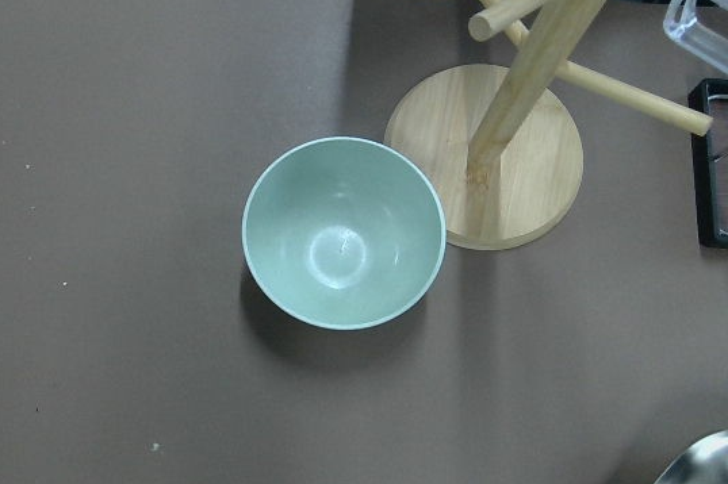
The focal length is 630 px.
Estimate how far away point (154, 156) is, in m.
0.495
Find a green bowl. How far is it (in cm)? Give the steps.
Pixel: (344, 219)
Opposite edges: (242, 233), (444, 233)
Span in the image = 444 - 242 = 202 px
Real span ≈ 13.4 cm
Distance = focal length * real span / span in the image = 630 * 13.4 / 202 = 41.8 cm
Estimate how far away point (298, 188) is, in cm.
44.8
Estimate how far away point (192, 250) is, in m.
0.474
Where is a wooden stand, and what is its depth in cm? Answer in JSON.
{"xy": [494, 141], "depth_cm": 43.4}
